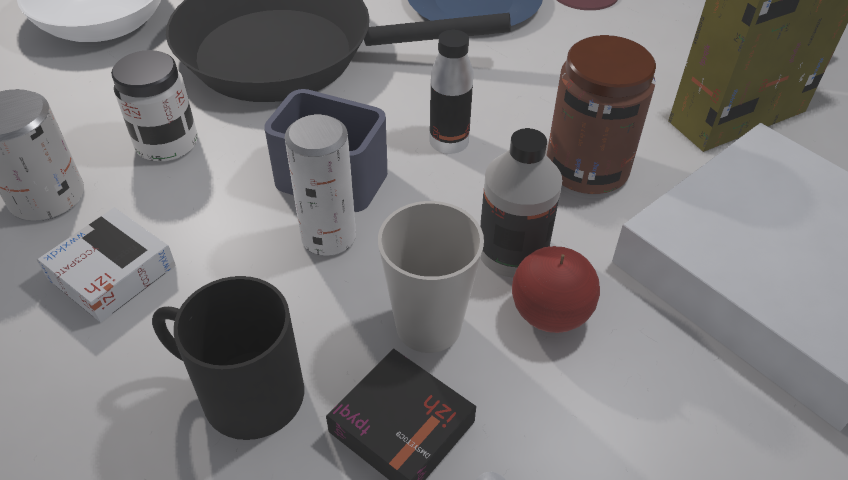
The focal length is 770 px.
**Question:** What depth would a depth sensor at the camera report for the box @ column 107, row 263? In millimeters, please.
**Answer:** 687 mm

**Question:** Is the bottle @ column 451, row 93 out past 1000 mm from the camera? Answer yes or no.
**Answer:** no

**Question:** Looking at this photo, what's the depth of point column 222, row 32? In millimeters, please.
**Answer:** 976 mm

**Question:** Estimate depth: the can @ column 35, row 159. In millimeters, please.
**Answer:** 708 mm

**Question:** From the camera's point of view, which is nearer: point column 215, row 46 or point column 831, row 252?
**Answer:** point column 831, row 252

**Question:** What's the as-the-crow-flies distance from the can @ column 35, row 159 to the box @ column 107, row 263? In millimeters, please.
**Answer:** 123 mm

